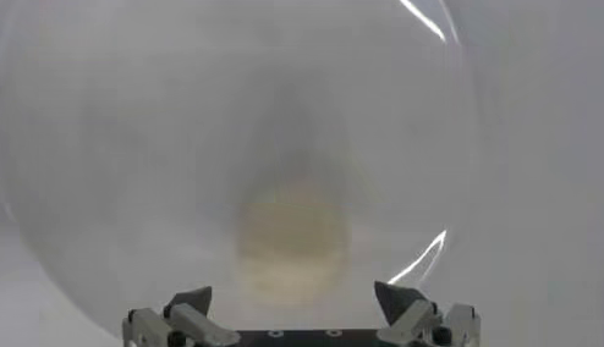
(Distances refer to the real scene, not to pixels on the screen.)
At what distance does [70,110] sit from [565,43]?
0.387 metres

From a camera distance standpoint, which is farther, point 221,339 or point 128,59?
point 128,59

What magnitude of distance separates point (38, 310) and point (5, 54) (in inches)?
6.16

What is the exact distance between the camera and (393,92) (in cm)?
30.2

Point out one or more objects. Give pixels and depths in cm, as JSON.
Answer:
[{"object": "bun", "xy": [292, 240], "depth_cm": 28.8}]

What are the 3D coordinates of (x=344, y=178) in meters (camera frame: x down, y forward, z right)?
(0.004, 0.297, 0.030)

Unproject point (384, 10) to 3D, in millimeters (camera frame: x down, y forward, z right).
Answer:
(-113, 291, 57)

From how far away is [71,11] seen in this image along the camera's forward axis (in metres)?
0.232

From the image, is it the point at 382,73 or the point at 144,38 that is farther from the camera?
the point at 382,73

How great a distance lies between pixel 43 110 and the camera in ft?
0.750

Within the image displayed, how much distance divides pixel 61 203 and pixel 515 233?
1.153 feet

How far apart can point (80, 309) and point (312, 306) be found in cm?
15.9

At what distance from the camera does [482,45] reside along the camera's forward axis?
0.334m

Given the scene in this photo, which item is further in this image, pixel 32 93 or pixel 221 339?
pixel 32 93

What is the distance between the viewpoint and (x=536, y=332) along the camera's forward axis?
36.5 centimetres

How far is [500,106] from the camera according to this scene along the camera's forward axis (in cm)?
34.0

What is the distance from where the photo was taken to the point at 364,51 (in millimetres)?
294

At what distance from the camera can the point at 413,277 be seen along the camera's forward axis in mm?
319
